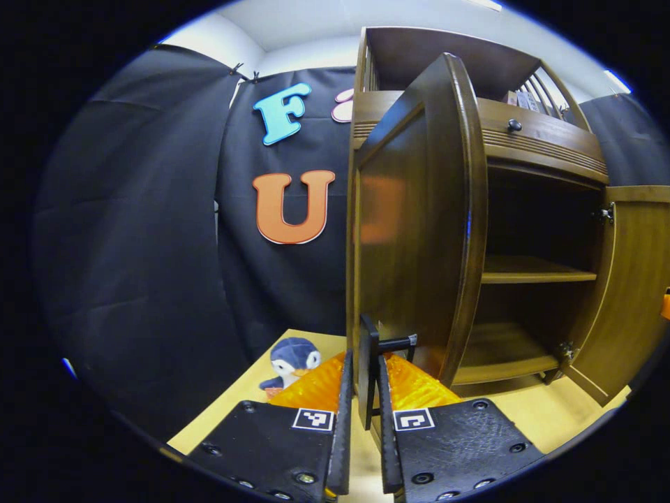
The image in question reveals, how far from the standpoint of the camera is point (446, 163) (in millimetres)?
102

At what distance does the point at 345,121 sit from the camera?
681 millimetres

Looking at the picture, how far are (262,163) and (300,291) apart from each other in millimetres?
561

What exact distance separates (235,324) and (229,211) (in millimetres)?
499

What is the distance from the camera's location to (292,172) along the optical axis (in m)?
0.74

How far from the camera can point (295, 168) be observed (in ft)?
2.42

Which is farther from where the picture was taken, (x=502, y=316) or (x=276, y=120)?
(x=276, y=120)

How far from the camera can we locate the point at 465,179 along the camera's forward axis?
0.09 m

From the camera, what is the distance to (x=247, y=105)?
0.69m

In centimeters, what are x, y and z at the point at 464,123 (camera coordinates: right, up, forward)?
(6.2, 7.5, 8.1)

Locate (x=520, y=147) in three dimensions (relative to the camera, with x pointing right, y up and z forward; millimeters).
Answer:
(285, 194, 224)

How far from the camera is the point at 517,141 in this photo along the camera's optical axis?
0.22 m

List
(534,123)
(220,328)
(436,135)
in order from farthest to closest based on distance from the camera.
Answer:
(220,328)
(534,123)
(436,135)

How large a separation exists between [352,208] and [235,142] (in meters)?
0.68

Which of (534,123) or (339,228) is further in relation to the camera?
(339,228)

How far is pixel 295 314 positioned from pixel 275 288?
140 mm

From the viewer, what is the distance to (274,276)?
809mm

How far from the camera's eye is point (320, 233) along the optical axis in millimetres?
761

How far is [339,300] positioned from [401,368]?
2.342ft

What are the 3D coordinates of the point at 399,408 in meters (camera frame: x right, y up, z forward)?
(0.022, -0.072, 0.066)

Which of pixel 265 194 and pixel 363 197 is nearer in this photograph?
pixel 363 197

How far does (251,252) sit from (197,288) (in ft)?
0.84

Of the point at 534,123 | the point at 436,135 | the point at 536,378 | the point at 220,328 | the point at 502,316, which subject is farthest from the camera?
the point at 220,328
